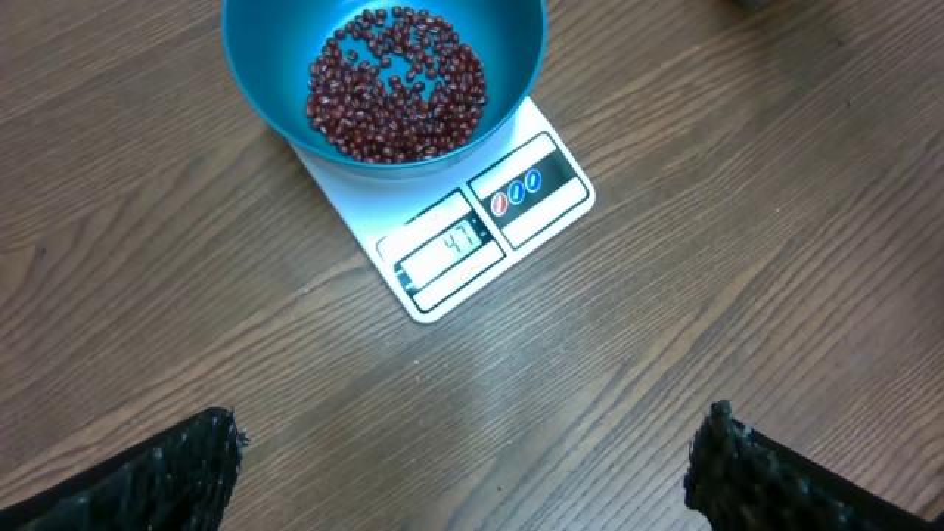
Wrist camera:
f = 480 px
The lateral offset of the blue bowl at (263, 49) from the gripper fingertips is 4.6 in to the left.
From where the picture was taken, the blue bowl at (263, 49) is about 10.5 in away.
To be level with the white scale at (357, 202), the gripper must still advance 8.9 in.
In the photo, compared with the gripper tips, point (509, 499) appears lower.
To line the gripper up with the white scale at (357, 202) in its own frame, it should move 3.0 in to the left and 1.1 in down.
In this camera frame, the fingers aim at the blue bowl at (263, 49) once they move up.
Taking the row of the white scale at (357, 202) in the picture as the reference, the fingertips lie below it.
